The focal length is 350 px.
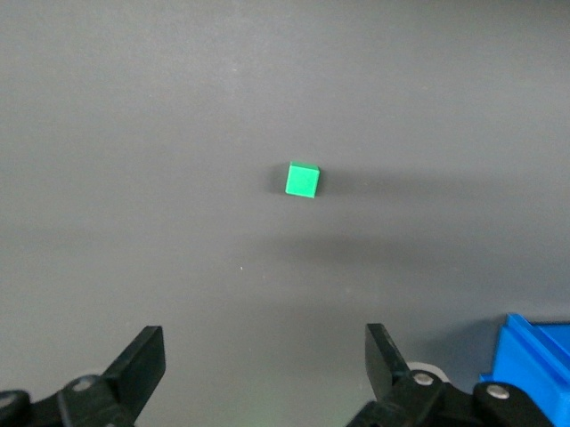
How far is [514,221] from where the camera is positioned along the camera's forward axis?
0.469 metres

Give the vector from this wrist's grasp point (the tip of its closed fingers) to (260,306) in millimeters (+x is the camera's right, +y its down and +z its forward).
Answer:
(-30, 71, 350)

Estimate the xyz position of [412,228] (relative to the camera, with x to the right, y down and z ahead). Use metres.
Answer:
(0.172, 0.015, 0.474)

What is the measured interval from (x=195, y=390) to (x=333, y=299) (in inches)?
10.99

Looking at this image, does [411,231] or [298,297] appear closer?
[411,231]

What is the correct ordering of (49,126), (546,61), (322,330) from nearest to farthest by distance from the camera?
(546,61) → (49,126) → (322,330)

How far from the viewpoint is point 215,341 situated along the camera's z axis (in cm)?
53.4

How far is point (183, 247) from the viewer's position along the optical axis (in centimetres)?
48.6

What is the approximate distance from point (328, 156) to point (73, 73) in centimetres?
32.9

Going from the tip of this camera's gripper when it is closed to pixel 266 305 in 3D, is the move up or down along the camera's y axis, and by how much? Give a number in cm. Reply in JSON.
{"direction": "down", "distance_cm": 6.9}

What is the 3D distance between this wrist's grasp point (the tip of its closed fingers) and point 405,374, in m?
0.074

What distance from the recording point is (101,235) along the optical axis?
0.482 meters

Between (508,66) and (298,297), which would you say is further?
(298,297)

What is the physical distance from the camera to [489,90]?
0.417m

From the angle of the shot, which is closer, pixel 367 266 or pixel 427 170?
pixel 427 170

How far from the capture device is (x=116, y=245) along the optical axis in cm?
48.6

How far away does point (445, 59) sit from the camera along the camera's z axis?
40.7 cm

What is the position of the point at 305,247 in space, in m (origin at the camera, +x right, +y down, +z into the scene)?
(0.024, 0.043, 0.484)

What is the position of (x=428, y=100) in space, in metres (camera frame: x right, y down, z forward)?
(0.173, -0.144, 0.422)

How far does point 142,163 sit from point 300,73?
233 millimetres

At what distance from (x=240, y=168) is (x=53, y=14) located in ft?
0.902

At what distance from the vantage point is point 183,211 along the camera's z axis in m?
0.470

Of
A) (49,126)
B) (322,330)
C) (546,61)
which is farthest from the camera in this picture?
(322,330)

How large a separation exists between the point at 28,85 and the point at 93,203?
0.522 feet

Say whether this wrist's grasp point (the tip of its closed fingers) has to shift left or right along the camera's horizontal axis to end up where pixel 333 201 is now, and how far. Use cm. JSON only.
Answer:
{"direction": "right", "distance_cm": 7.2}

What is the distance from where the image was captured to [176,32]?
1.316 ft

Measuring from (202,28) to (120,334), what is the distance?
1.491 ft
